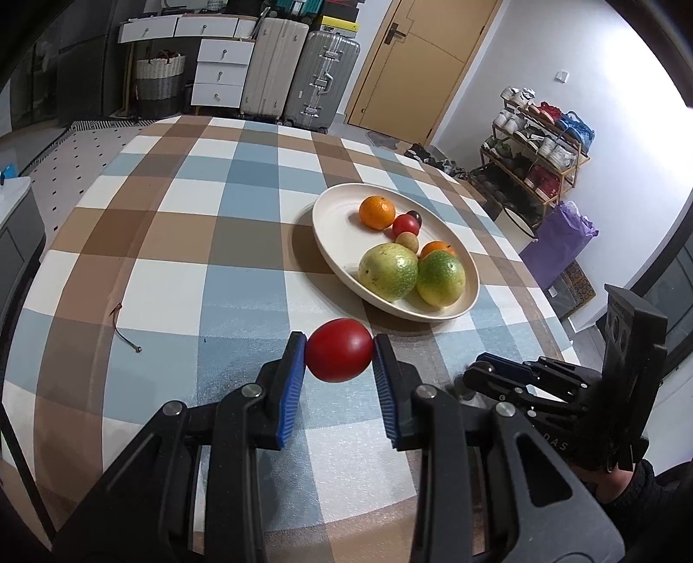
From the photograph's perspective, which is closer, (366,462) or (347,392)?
(366,462)

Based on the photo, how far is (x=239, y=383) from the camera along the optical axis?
0.488 feet

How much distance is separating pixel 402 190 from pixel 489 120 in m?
2.057

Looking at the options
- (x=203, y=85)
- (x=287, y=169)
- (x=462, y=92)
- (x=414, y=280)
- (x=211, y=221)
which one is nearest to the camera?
(x=414, y=280)

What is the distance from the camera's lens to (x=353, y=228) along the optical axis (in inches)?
11.45

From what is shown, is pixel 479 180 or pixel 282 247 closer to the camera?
pixel 282 247

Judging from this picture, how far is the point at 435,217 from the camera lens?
1.098 feet

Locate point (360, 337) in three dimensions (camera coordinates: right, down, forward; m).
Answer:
(0.009, 0.029, 0.116)

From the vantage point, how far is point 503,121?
127.7 cm

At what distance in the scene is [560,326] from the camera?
340 mm

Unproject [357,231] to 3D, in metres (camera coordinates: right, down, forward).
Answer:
(0.020, -0.044, 0.290)

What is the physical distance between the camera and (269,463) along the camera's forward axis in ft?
0.397

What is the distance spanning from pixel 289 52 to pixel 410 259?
1.676 metres

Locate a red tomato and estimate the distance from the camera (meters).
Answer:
[339, 350], 0.111 meters

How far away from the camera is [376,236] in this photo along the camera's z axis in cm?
29.5

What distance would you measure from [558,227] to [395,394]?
58.44 inches

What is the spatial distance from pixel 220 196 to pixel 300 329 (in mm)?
172

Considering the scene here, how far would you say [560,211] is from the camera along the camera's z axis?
3.316 ft
